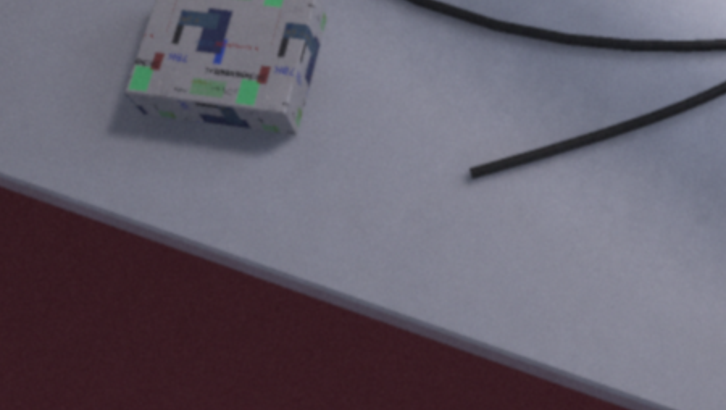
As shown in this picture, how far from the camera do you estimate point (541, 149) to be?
1.641 ft

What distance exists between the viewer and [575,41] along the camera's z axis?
1.700 ft

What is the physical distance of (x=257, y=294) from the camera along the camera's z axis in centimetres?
121.2

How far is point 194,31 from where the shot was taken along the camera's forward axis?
532 mm

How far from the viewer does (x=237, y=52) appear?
20.61 inches

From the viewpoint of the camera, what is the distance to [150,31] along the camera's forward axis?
53.6 cm

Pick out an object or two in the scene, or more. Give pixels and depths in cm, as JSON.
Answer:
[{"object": "box", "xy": [228, 54], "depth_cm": 52.4}]

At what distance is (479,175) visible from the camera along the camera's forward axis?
50.2 centimetres

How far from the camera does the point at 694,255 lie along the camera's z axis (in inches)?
18.68
